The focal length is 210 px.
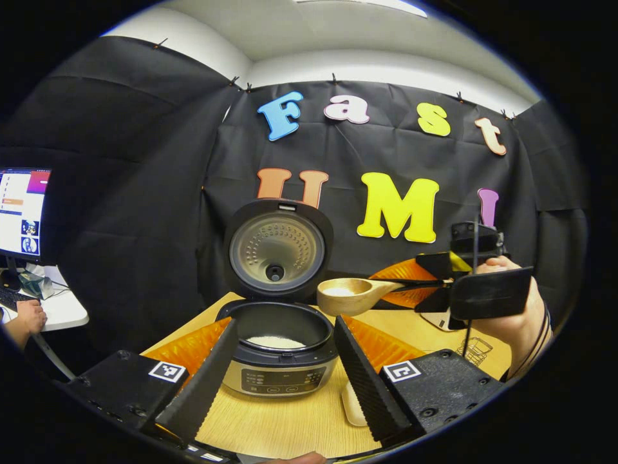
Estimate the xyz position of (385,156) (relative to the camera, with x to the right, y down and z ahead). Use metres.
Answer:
(0.325, -0.351, 0.761)

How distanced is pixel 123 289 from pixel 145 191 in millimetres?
473

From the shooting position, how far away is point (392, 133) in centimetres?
75.9

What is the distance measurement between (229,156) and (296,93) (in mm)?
549

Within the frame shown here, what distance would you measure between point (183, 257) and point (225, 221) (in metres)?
0.28

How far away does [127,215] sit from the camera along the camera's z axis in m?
0.56

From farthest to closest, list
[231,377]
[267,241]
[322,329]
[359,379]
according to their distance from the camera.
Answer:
1. [267,241]
2. [322,329]
3. [231,377]
4. [359,379]

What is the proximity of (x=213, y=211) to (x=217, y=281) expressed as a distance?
370 mm

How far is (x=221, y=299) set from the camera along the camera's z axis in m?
0.70

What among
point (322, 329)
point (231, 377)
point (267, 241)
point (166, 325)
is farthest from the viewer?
point (166, 325)

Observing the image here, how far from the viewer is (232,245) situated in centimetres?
36.7

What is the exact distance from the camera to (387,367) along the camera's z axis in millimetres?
68

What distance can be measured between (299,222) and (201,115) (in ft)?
3.01

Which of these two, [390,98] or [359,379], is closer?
[359,379]

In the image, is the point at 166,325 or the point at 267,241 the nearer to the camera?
the point at 267,241

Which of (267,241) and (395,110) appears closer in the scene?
(267,241)

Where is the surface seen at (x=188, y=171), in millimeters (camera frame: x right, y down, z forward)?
(-544, -318, 785)

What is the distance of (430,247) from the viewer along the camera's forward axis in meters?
0.70

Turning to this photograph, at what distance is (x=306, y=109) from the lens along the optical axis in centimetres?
86.2

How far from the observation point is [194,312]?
0.84 m

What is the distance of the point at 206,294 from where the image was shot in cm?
85.9

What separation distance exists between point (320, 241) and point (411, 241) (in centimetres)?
49.8

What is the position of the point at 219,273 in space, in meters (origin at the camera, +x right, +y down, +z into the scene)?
(-0.408, 0.217, 0.858)
